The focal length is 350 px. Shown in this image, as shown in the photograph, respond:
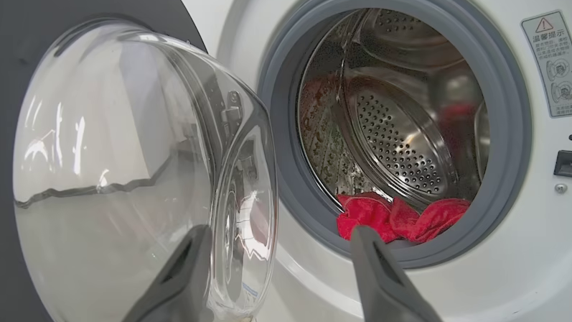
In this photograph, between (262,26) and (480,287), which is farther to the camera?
(262,26)

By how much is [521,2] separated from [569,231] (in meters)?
0.198

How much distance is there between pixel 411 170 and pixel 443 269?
384mm

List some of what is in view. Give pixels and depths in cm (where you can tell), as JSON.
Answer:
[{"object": "clear glass window", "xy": [119, 180]}, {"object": "seal", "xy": [510, 136], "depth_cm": 31.7}]

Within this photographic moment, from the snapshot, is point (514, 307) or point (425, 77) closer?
point (514, 307)

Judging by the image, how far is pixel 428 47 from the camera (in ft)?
2.093

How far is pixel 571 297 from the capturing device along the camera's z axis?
1.003ft

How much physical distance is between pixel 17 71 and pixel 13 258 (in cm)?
10.3

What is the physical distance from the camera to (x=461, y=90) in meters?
0.652

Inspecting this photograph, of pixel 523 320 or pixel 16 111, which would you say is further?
pixel 523 320

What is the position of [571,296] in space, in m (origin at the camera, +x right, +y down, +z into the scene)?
(0.250, 0.118, 0.305)

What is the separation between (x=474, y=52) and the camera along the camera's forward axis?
12.40 inches

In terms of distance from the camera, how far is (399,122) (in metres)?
0.753

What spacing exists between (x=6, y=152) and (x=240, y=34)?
36.1 centimetres

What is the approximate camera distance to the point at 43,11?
8.20 inches

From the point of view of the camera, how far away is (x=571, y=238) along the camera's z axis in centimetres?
30.9

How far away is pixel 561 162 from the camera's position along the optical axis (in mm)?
300

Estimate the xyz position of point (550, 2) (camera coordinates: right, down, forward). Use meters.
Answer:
(0.200, -0.120, 0.273)
